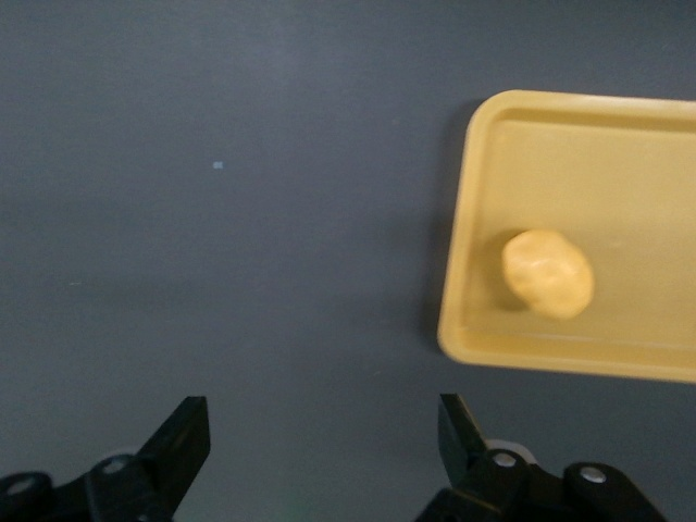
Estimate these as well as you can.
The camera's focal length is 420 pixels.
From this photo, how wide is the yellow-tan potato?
About 4 inches.
